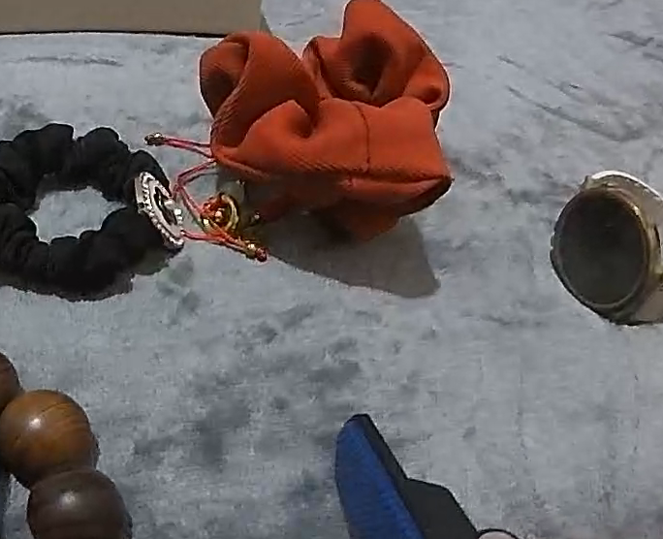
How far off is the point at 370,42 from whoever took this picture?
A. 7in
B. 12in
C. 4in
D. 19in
A
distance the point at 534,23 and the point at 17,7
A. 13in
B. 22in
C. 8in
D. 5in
A
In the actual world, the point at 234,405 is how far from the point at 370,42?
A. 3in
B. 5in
B
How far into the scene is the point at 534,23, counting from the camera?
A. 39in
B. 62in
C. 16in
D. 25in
C
